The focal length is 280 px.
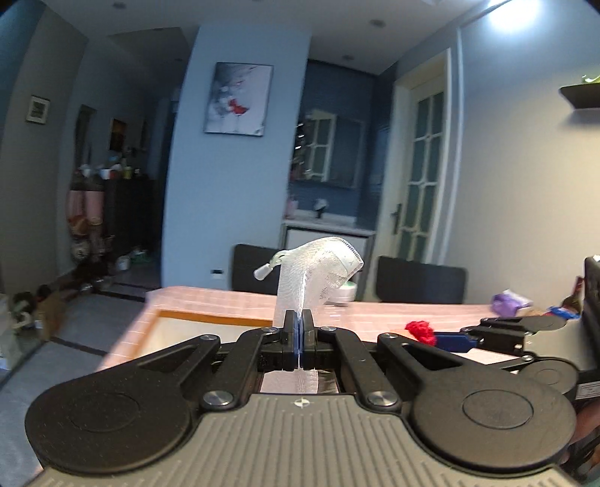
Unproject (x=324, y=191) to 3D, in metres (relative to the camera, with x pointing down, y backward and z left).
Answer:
(-0.536, -2.577, -0.205)

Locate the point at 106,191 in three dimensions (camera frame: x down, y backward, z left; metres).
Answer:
(-0.583, -2.308, 2.000)

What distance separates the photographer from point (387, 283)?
98.2cm

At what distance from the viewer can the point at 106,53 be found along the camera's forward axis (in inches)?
68.47

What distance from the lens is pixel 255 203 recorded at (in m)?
1.985

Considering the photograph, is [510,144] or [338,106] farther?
[338,106]

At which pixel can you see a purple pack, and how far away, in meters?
(510, 301), 0.796 meters

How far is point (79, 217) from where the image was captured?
6.647 ft

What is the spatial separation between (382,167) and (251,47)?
1.417m

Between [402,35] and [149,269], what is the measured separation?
10.582 ft

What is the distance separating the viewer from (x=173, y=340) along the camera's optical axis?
0.417 meters

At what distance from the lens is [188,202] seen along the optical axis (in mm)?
1913

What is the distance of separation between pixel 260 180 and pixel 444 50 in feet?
5.126

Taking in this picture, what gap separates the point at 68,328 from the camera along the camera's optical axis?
1377 millimetres

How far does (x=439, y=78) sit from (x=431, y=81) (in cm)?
12.5

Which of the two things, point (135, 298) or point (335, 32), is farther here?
point (135, 298)

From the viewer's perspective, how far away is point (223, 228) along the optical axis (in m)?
1.996

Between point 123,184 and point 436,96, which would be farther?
point 123,184

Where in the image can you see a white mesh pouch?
(315,272)
